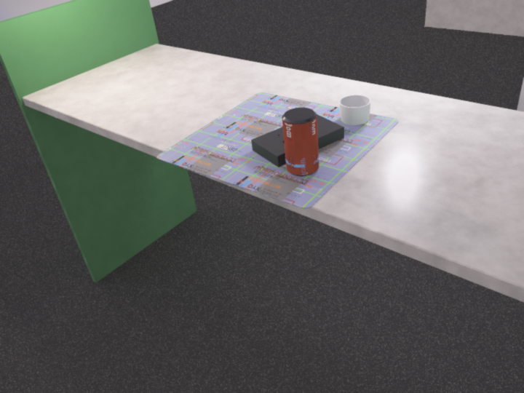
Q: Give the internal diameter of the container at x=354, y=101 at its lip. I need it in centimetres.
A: 6.8
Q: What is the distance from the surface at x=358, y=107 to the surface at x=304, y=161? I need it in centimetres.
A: 24.1
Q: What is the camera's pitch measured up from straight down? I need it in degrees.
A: 55
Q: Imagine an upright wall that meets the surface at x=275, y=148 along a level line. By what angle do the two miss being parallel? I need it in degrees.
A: 89
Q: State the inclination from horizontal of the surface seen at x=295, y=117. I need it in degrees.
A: 1
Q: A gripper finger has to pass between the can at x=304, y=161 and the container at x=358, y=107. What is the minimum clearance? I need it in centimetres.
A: 17.5
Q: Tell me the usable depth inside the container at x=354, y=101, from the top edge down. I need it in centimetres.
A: 3.8
